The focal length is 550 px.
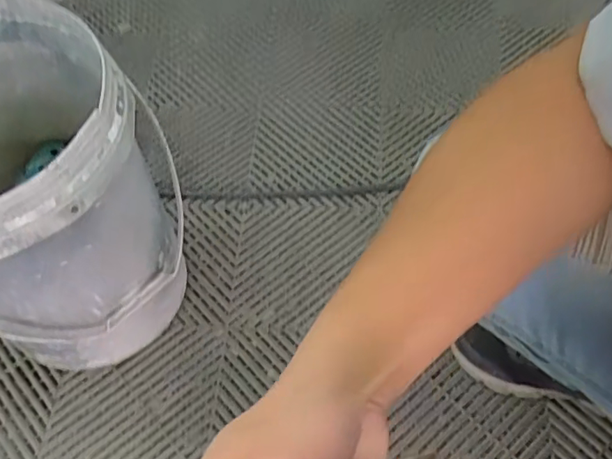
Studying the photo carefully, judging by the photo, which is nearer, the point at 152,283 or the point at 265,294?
the point at 152,283

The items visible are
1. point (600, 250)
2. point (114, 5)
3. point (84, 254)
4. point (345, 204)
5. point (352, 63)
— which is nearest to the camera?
point (600, 250)

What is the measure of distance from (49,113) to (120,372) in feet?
1.056

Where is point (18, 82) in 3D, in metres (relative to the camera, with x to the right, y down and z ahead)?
(-0.316, -0.156, 0.653)

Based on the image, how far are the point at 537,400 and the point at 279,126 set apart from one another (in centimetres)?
56.5

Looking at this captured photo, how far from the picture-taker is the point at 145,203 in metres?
0.628

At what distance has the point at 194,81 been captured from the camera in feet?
3.290

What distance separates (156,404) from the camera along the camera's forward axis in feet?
2.190

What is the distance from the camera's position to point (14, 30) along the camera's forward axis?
2.001ft

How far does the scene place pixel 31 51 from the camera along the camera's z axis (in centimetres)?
62.5

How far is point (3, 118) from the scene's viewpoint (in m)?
0.674

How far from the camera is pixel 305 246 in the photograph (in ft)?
2.615

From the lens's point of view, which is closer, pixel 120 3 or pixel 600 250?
pixel 600 250

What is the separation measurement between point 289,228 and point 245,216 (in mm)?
71

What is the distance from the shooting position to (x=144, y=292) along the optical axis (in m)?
0.617

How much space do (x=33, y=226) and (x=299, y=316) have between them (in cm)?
36.1

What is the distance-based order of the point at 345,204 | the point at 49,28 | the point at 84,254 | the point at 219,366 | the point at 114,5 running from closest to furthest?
the point at 84,254
the point at 49,28
the point at 219,366
the point at 345,204
the point at 114,5

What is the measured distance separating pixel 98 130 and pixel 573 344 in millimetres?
416

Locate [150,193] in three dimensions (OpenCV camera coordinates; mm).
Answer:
(-173, -35, 635)

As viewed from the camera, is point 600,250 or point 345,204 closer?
point 600,250

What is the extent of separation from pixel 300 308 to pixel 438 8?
1.980ft

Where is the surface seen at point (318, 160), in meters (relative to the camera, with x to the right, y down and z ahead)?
(0.021, -0.102, 0.890)

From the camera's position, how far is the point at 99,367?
2.287ft
